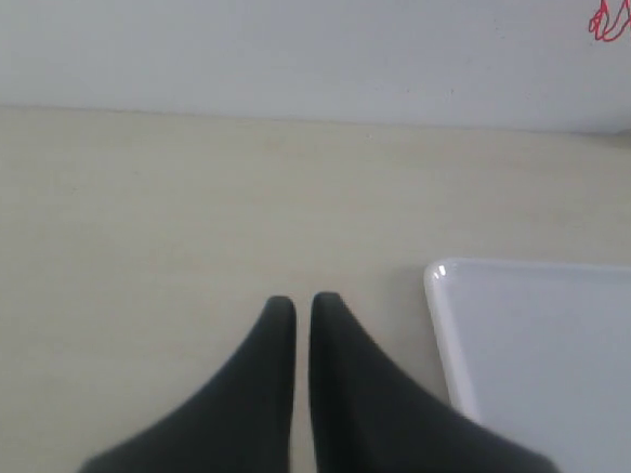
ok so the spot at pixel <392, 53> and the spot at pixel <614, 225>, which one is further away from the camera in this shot the spot at pixel <392, 53>
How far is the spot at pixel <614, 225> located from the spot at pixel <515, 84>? roughly 8.4 inches
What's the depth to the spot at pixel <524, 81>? roughly 24.5 inches
